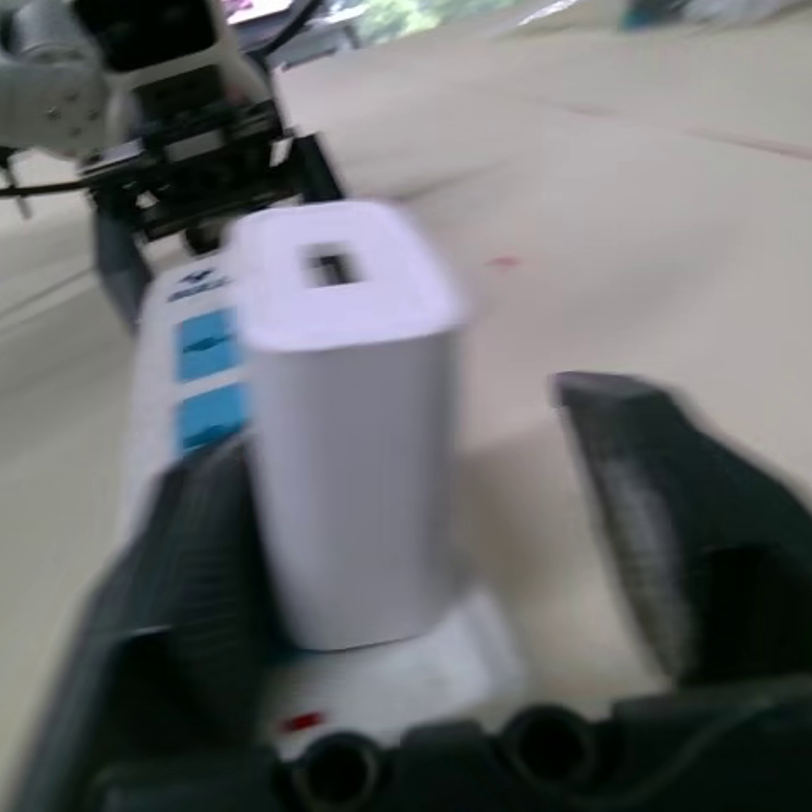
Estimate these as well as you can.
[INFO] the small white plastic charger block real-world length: 5.6 centimeters
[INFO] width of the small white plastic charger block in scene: 2.1 centimeters
